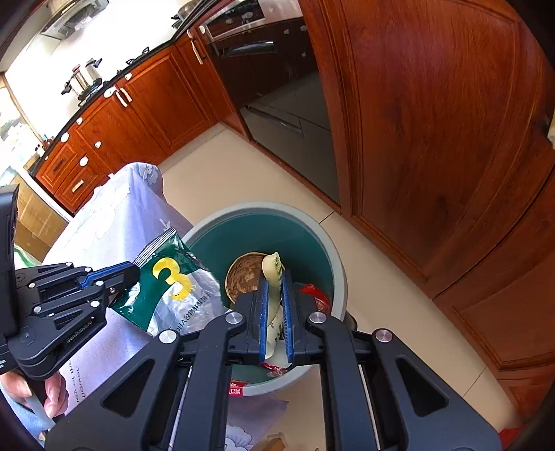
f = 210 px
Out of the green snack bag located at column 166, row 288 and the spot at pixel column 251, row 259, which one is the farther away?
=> spot at pixel column 251, row 259
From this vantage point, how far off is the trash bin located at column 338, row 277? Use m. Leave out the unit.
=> 0.188
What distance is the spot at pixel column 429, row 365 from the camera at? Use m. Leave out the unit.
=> 0.367
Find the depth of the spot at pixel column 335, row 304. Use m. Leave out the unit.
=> 0.175
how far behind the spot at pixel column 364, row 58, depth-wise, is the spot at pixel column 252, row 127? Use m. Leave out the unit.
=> 0.647
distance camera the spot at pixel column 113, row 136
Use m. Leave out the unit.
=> 0.927
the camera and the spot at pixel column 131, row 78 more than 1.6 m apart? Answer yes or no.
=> No.
